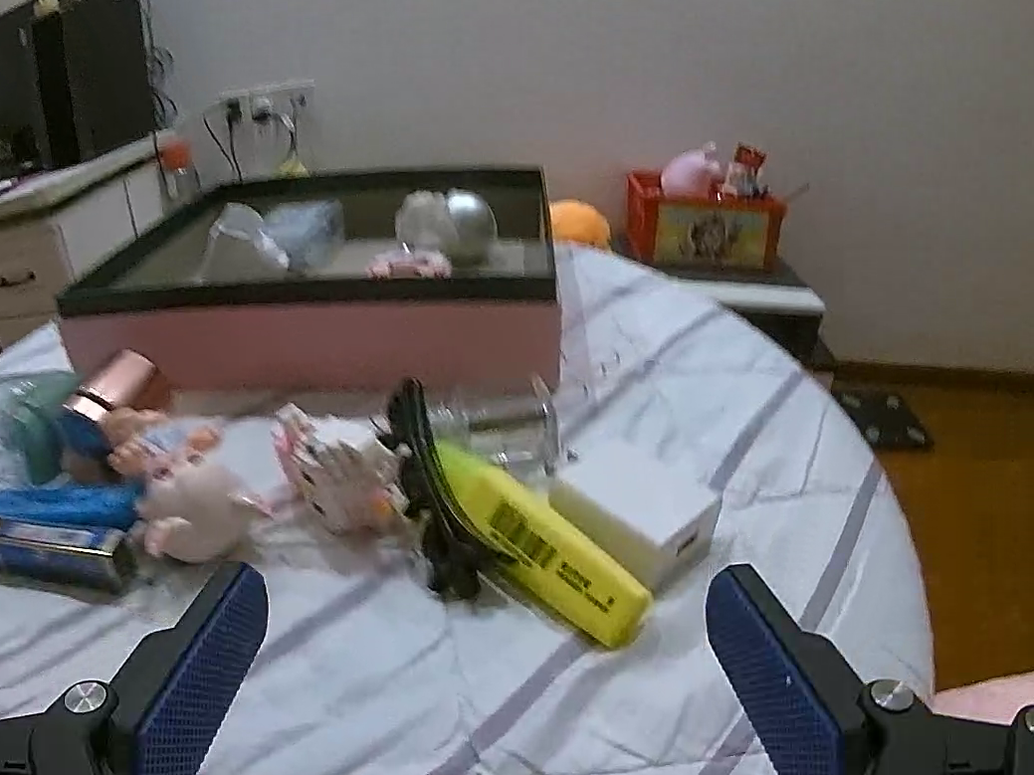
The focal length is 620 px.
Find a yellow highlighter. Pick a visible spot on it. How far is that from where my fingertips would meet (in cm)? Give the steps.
Where the fingertips would meet: at (486, 576), depth ≈ 12.9 cm
Yellow highlighter: at (557, 562), depth ≈ 18.4 cm
Forward = object depth − fingertip depth = 18.4 − 12.9 = 5.5 cm
Right of the fingertips ≈ 2.2 cm
Down from the fingertips ≈ 1.1 cm
Straight-line distance = √(forward² + right² + down²) = √(5.5² + 2.2² + 1.1²) = 6.0 cm
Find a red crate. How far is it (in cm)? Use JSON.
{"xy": [669, 230], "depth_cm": 119.4}
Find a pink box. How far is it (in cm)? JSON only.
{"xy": [486, 324], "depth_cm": 27.5}
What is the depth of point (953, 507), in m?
1.137
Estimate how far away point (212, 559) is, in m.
0.204
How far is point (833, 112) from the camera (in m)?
1.194
